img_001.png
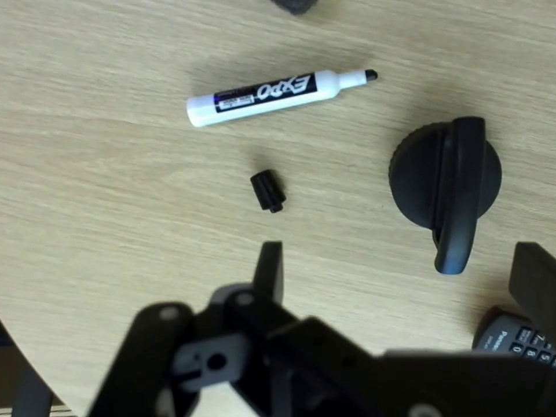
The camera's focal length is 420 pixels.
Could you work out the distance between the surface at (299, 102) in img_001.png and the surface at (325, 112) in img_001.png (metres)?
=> Around 0.022 meters
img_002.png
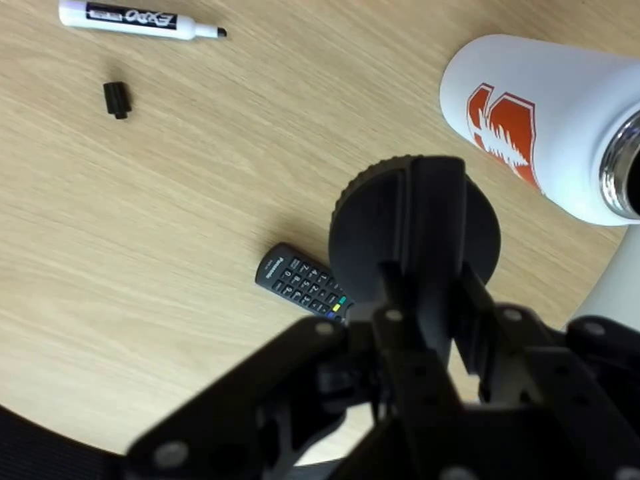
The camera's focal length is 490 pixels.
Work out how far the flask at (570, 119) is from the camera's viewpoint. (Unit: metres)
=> Around 0.250 meters
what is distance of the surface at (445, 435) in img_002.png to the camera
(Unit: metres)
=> Around 0.077 meters
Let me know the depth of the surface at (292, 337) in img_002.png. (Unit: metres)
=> Around 0.116 meters
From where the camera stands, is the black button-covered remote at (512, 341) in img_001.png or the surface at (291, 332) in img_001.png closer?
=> The surface at (291, 332) in img_001.png
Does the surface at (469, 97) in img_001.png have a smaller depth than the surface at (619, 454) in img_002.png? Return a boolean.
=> False
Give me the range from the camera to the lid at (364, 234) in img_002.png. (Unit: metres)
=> Around 0.180 meters
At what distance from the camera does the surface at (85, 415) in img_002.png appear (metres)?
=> Around 0.544 meters
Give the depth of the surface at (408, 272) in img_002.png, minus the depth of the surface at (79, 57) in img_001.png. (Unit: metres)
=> -0.128 meters
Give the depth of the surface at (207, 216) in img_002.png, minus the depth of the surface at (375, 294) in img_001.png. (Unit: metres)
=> 0.142 meters
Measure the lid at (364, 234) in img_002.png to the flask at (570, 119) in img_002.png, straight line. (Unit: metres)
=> Around 0.146 meters
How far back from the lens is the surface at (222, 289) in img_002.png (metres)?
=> Around 0.494 meters
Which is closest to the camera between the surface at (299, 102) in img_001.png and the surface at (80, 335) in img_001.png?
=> The surface at (299, 102) in img_001.png
